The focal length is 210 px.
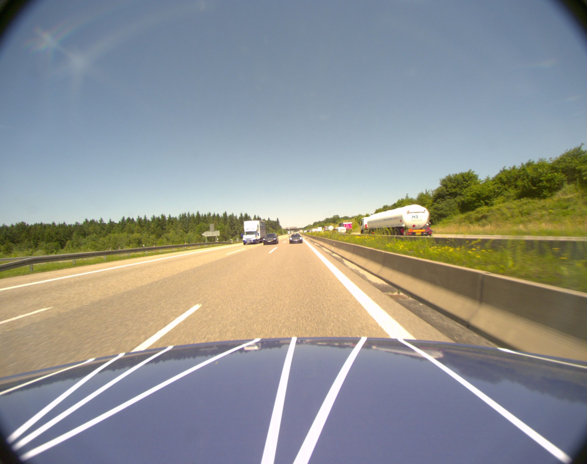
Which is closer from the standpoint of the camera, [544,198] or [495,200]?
[544,198]

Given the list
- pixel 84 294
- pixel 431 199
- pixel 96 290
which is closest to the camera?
pixel 84 294

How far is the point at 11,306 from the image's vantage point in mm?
5311

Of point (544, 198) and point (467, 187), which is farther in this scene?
point (467, 187)

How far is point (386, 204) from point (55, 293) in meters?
83.9

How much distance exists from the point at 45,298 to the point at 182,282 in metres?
3.55

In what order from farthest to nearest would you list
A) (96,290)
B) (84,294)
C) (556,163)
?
1. (556,163)
2. (96,290)
3. (84,294)

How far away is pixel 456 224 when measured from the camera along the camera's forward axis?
34105 mm

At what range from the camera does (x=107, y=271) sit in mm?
10381

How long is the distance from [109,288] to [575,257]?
37.1ft

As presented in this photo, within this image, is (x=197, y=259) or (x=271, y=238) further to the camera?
(x=271, y=238)

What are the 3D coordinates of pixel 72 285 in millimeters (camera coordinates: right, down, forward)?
(-8109, 1877, 7524)

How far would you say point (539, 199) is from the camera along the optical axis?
25.3 metres

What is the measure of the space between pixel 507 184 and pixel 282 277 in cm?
4102

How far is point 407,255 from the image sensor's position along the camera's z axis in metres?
5.69

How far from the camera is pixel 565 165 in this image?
24100 millimetres

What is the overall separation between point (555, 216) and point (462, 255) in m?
28.1

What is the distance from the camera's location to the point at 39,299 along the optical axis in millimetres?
5951

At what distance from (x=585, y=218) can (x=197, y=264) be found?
3233 cm

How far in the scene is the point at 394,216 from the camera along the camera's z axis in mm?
21502

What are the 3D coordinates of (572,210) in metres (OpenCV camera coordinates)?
(27.85, -2.41, 20.66)

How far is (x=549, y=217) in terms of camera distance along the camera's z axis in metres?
22.1

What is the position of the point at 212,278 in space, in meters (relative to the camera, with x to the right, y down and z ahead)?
(-3.14, 1.70, 7.90)
